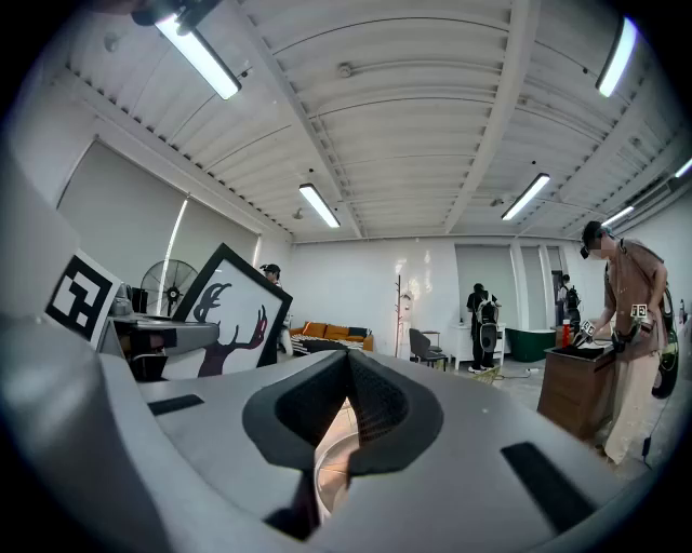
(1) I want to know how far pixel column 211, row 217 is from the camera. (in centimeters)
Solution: 243.4
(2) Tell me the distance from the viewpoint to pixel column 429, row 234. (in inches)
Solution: 132.2
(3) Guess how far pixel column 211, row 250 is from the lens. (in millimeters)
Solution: 2486
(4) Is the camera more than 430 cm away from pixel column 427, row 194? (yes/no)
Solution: no
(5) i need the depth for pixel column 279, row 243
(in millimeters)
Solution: 4031
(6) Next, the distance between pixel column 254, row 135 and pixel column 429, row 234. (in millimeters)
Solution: 3588
